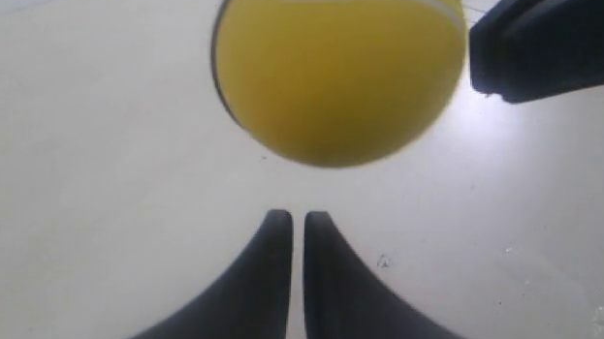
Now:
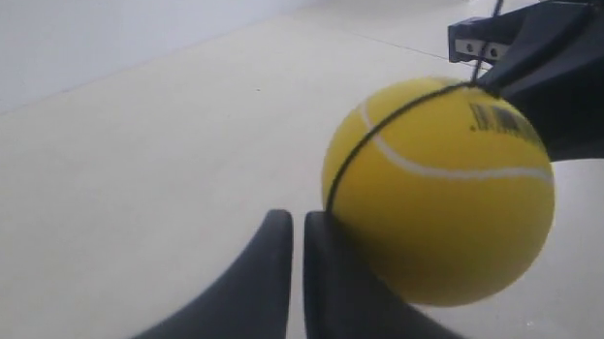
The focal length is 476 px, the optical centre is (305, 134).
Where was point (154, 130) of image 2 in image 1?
[116, 53]
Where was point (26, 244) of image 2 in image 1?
out of view
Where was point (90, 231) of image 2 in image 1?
[44, 155]
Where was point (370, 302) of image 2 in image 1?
on the gripper
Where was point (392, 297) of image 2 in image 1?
on the gripper
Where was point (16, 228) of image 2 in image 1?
out of view
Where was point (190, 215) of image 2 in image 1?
[156, 141]
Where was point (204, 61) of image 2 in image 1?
out of view
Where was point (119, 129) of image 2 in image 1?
[76, 51]
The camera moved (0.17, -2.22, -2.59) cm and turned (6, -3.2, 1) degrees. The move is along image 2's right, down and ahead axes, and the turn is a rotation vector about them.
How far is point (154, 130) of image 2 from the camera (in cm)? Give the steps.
Match in image 1: (116, 53)
Lens distortion: small
With the camera's turn undone = (116, 53) rotated by (-6, 3.2, -1) degrees = (147, 108)
Parallax in y = 108 − 130 = -22 px
Pixels from centre = 108 − 134 = -26 px
Depth = (focal length × move down − pixels from centre × move ahead) / parallax = (476 × (-2.22) − (-26) × (-2.59)) / (-22) = (-1056.72 − 67.34) / (-22) = -1124.06 / (-22) = 51.1 cm
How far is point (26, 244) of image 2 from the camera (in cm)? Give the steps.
Match in image 1: out of view, so can't triangulate
Depth ≈ 36.5 cm
